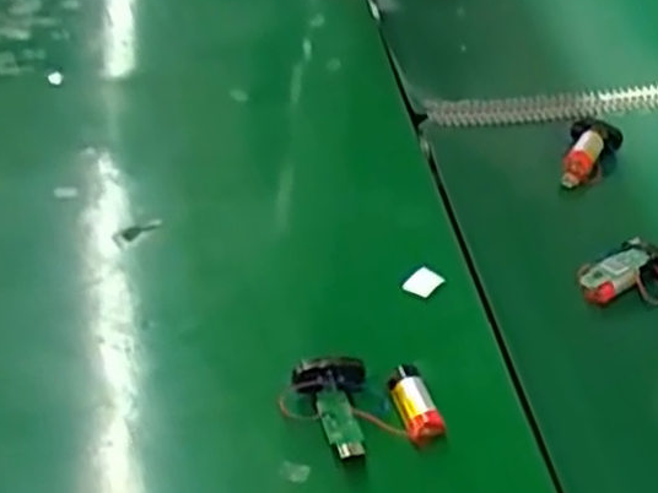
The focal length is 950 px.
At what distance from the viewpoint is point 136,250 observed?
51.7cm

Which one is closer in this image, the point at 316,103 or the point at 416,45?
the point at 316,103

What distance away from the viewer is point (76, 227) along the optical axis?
528mm

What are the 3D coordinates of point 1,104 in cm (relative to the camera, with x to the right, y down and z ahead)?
(-19.2, -8.4, 60.4)

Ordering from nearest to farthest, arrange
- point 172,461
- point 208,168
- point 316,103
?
1. point 172,461
2. point 208,168
3. point 316,103

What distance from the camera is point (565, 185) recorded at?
1.865 ft

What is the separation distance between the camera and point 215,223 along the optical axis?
531mm

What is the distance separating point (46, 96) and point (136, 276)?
0.546 feet

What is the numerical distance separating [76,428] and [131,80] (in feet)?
0.858

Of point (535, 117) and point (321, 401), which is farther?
point (535, 117)

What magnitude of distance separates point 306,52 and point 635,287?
0.936ft

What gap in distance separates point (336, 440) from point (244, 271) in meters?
0.120

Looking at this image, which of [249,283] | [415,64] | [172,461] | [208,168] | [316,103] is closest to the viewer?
[172,461]

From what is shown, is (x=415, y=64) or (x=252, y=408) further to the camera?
(x=415, y=64)

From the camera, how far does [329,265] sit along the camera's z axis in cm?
51.0

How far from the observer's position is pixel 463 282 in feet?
1.658

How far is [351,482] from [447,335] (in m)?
0.101

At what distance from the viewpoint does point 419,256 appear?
1.697ft

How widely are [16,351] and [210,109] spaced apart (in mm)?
204

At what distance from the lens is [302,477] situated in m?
0.416

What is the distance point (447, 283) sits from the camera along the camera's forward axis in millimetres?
504

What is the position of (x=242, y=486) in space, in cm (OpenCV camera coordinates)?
(-3.7, 10.4, 41.9)

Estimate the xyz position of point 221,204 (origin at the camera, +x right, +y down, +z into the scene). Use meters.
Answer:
(-0.058, -0.023, 0.544)
